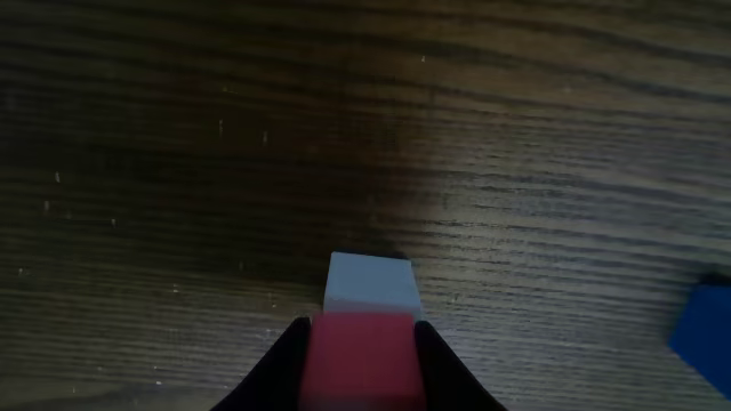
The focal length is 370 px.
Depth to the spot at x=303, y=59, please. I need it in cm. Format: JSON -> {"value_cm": 10.2}
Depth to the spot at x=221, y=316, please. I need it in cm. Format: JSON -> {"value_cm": 12.8}
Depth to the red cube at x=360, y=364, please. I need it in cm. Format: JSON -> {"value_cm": 7.7}
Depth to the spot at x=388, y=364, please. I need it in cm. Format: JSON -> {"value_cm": 7.7}
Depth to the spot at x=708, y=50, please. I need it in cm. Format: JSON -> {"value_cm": 10.0}
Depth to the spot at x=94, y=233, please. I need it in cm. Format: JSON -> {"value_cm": 11.8}
